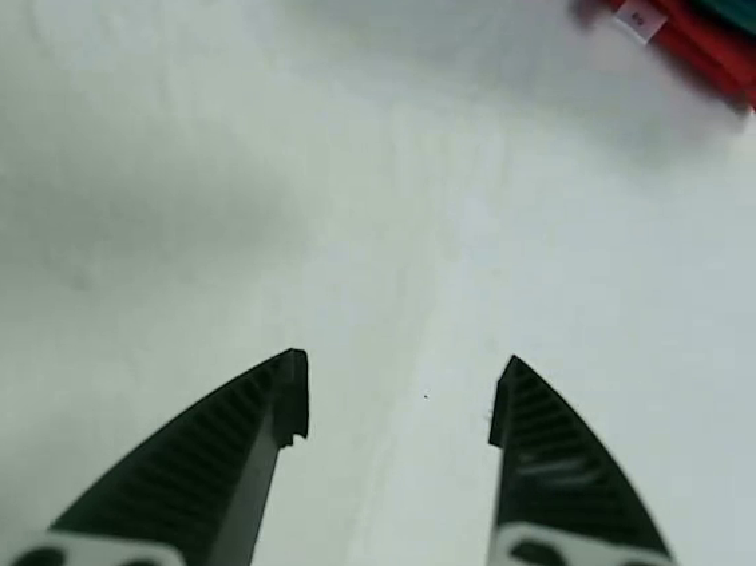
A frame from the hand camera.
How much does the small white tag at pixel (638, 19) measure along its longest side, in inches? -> approx. 0.6 inches
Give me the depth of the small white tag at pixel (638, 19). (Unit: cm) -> approx. 19.4 centimetres
